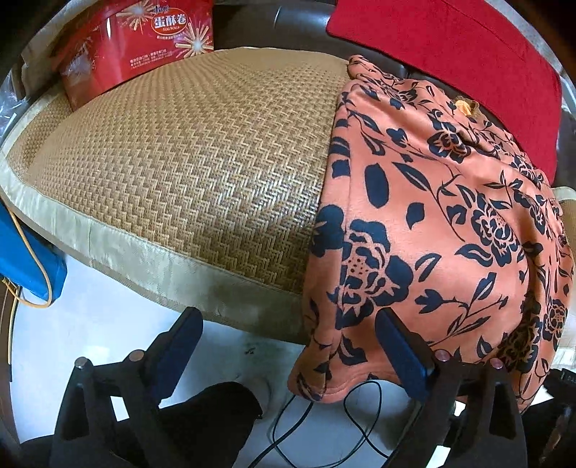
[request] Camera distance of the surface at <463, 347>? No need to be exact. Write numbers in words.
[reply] Five inches.
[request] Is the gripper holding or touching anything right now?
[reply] The gripper doesn't appear to be holding anything, though its right-hand finger is right by the floral cloth and may be touching it.
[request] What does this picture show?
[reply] A robot gripper's dark fingers are in front of a woven tan surface with a pale border, with a coral cloth printed with dark flowers draped over its right side.
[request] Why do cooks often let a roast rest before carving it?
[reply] Resting lets the meat hold on to more of its juices when it is cut.
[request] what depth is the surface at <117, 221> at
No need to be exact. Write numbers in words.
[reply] Six inches.
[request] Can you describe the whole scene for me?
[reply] A woven tan surface with a pale edge fills much of the view, and a coral cloth with dark flowers and leaves hangs over its right side. Red items sit toward the back, one of them shiny with a flower-like print, and something blue is at the left edge. Below are a pale floor, some dark cables and the black fingers of a gripper.
